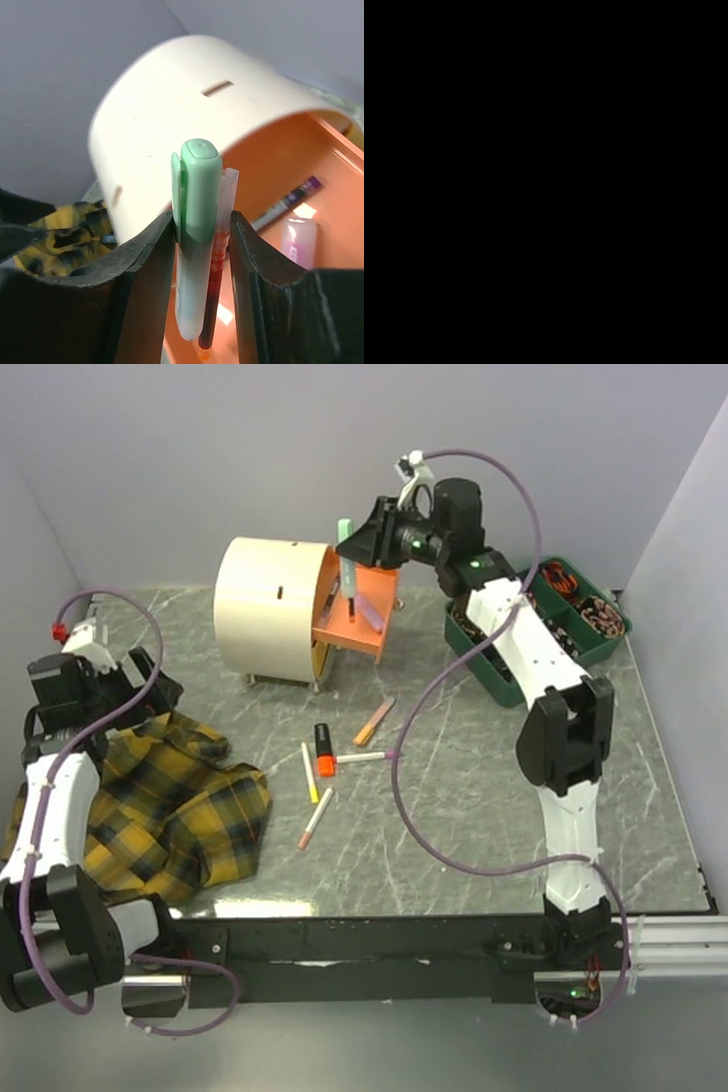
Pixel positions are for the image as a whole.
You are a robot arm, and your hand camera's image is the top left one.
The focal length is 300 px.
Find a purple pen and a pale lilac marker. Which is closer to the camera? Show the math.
Purple pen: at (292, 199), depth ≈ 21.7 cm
Pale lilac marker: at (298, 243), depth ≈ 19.7 cm
Comparison: 19.7 < 21.7
Answer: pale lilac marker
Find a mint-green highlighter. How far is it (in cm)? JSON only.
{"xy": [192, 174], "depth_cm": 11.3}
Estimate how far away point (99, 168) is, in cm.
28.3
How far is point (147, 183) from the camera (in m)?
0.21
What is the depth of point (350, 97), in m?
0.42
